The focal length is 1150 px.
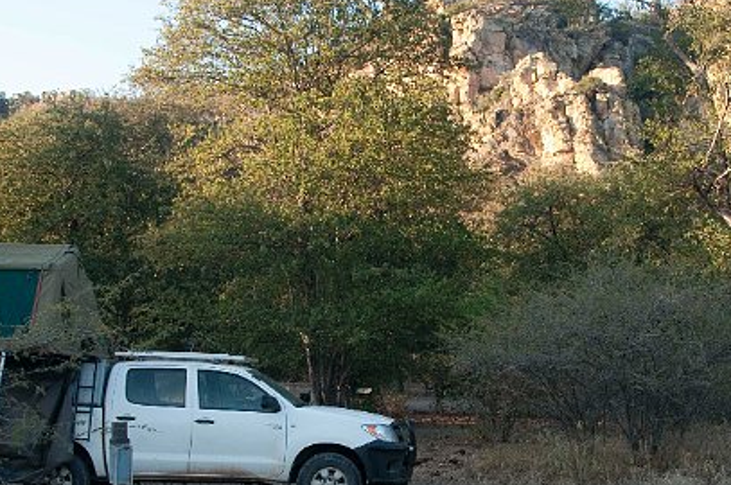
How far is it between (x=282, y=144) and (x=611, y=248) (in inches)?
250

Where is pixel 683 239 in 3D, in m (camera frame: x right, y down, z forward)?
(5.80, -0.05, 20.77)

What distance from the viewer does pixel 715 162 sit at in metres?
19.9

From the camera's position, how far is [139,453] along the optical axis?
13350 millimetres

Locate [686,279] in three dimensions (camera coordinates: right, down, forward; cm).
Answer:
(493, 56, 1740)

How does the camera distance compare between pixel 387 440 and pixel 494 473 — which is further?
pixel 494 473

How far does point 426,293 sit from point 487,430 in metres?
2.83

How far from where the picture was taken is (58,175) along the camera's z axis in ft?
90.2

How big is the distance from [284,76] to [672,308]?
1134 cm

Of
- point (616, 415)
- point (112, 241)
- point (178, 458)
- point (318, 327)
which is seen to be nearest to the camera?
point (178, 458)

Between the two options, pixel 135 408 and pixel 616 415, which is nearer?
pixel 135 408

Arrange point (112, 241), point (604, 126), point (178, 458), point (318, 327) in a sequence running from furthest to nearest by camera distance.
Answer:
1. point (604, 126)
2. point (112, 241)
3. point (318, 327)
4. point (178, 458)

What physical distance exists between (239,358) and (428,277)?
264 inches

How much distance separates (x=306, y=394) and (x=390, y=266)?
6879mm

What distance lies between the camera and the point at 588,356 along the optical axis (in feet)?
51.3

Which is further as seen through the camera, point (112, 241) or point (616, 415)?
point (112, 241)

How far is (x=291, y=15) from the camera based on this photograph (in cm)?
2439

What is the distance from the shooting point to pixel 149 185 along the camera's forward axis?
2812cm

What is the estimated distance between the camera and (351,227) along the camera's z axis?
20218 mm

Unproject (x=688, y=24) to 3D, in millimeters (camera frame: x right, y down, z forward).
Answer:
(5862, -3957, 20782)

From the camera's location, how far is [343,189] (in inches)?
815

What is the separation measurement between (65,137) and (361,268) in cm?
1087

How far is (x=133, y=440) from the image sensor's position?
13.4 meters
